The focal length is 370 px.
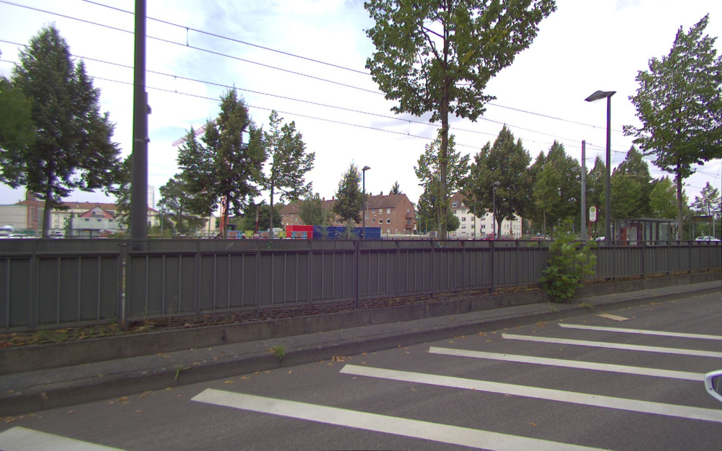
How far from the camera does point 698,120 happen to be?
11035mm

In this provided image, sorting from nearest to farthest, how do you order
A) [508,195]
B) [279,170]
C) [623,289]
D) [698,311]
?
1. [698,311]
2. [623,289]
3. [279,170]
4. [508,195]

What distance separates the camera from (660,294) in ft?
28.6

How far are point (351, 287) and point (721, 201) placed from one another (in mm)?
54266

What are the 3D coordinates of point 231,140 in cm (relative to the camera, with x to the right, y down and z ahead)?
(-912, -581, 2546)

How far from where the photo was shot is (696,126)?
1204cm

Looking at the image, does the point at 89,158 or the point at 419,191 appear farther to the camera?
the point at 419,191

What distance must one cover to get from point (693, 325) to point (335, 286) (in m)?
5.84

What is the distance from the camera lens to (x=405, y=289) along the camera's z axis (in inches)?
229

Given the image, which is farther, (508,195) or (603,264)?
(508,195)

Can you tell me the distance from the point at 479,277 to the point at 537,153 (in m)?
46.9

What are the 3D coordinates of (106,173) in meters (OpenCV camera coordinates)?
(-16.48, -3.37, 23.75)

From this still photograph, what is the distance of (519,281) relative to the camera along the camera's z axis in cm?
715

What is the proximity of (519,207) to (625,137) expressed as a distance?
32.1 m

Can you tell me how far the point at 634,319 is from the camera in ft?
21.0

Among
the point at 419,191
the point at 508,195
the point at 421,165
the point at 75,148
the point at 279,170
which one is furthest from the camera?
the point at 508,195

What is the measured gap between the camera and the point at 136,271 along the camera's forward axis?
13.1ft

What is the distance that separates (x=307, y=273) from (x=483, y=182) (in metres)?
37.8

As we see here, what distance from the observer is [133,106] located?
13.6ft

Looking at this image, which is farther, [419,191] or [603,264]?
[419,191]

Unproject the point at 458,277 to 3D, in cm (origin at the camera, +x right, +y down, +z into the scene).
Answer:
(164, 83, 641)

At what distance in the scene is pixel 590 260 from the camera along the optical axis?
7448mm

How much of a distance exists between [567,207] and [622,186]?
12516 mm
